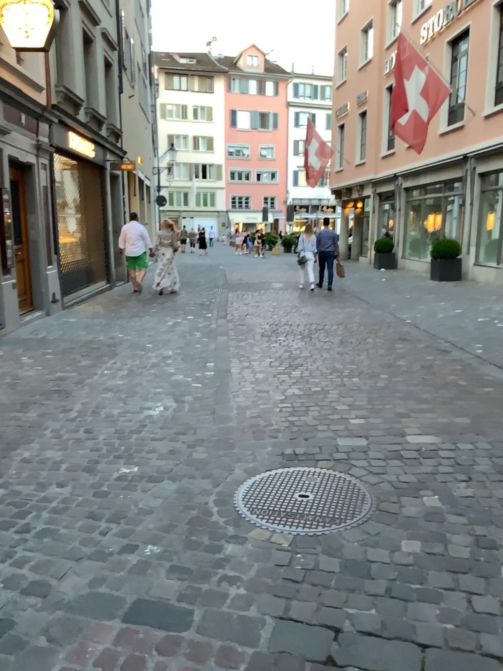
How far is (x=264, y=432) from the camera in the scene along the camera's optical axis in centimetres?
383

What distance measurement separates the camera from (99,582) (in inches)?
85.8

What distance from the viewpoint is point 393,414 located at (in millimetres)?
4094

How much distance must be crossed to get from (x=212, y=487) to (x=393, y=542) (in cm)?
101

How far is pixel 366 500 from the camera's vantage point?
9.18ft

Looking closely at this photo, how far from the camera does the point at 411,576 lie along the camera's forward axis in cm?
217

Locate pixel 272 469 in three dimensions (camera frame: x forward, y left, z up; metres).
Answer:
(3.22, -0.13, -0.82)

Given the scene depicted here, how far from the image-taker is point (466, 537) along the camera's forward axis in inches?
96.6

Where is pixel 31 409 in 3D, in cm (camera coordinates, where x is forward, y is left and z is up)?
(421, 166, -61)

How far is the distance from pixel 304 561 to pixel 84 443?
1826 millimetres

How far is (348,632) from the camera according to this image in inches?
73.6

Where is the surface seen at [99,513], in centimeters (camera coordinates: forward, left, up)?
(269, 73, -90)

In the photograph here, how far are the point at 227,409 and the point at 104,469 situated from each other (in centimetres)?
135

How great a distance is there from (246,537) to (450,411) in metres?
2.28

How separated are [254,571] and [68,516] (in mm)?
991

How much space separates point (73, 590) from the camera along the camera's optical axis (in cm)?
213

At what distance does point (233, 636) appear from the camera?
1.86 m
